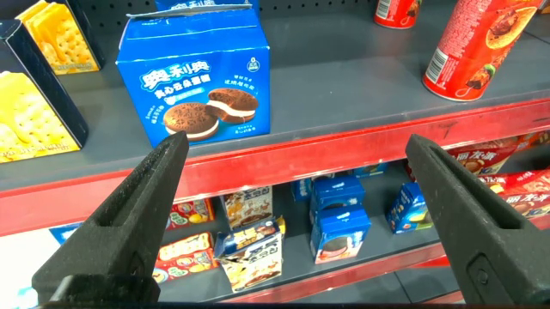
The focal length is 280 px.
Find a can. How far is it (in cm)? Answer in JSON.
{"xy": [487, 21], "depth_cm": 25.8}
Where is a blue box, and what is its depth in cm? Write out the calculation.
Position in the image: (193, 55)
Endpoints: (125, 84), (269, 66)
Size in the image = √((269 - 125)² + (84 - 66)²) = 145 px
Physical size ≈ 10.8 cm
Distance = focal length · physical size / size in the image = 280 · 10.8 / 145 = 20.9 cm
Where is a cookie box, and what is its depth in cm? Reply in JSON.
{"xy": [342, 223], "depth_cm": 52.6}
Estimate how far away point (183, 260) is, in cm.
54.3
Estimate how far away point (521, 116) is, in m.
0.336
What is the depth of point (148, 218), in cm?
8.7
